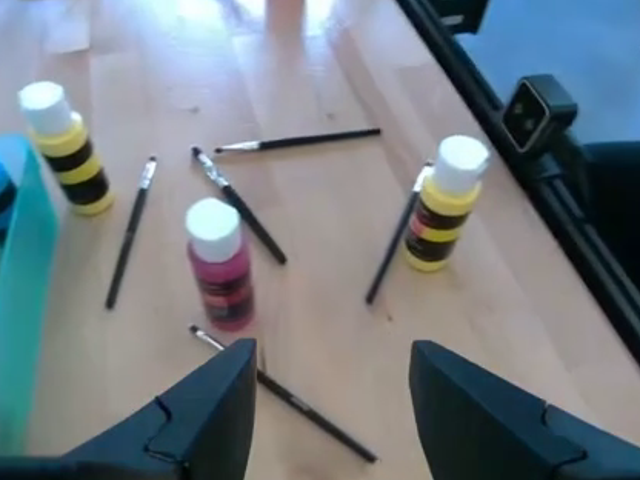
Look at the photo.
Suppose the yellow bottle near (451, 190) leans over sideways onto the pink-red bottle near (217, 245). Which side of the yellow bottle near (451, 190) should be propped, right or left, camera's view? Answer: left
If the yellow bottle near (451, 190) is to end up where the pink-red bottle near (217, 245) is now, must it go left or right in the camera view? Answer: left
